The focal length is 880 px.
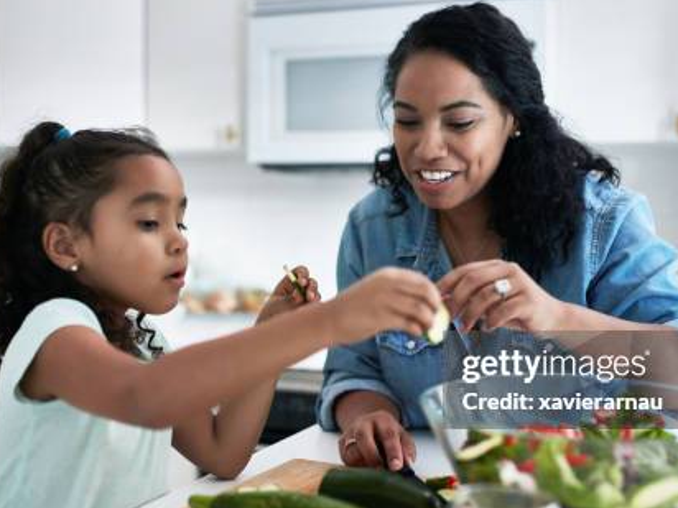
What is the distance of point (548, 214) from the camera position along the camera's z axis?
1447 millimetres

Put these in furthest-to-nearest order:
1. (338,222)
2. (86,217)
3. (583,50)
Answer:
(338,222) > (583,50) > (86,217)

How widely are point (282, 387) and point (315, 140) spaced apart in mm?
865

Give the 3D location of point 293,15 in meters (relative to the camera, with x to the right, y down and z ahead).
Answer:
(-0.15, -0.80, 2.99)

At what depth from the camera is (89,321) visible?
1089mm

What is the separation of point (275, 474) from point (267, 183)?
2.45m

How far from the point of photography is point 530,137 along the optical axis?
4.98ft

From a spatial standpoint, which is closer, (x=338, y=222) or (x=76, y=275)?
(x=76, y=275)

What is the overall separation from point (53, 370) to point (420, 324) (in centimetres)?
45

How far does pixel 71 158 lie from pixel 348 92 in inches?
72.3

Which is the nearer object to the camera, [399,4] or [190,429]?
[190,429]

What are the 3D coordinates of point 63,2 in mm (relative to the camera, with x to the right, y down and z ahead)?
(-921, -842, 2981)

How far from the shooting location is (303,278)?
4.22 ft

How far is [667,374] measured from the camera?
1.31m

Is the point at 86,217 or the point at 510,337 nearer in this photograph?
the point at 86,217

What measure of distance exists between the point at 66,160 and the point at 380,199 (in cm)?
60

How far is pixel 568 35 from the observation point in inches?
107

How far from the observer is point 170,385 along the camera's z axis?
2.95 ft

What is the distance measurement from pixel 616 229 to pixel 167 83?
2.22m

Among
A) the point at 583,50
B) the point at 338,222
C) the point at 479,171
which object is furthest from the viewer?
the point at 338,222

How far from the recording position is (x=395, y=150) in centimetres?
159

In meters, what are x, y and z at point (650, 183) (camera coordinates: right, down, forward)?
(1.04, -0.24, 2.94)

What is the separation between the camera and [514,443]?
2.61 ft
